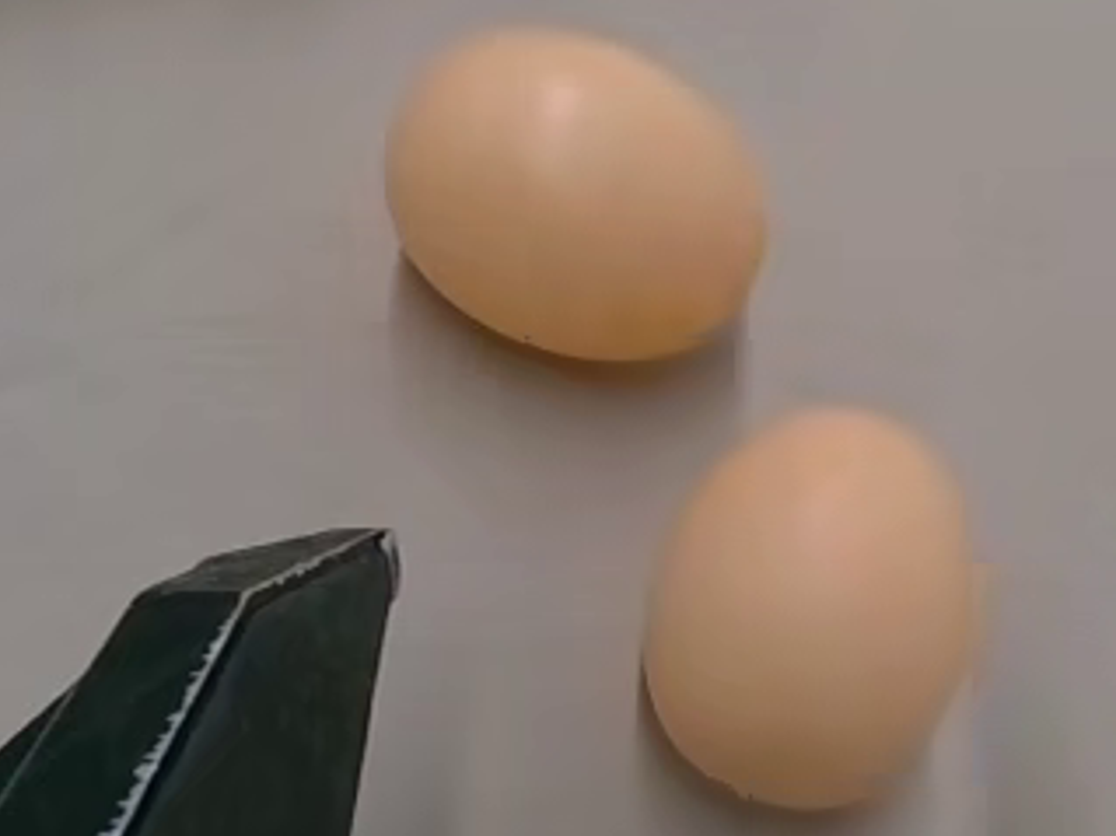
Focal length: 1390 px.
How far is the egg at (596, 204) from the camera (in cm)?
16.3
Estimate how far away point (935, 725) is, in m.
0.155
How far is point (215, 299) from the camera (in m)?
0.164
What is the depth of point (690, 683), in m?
0.148
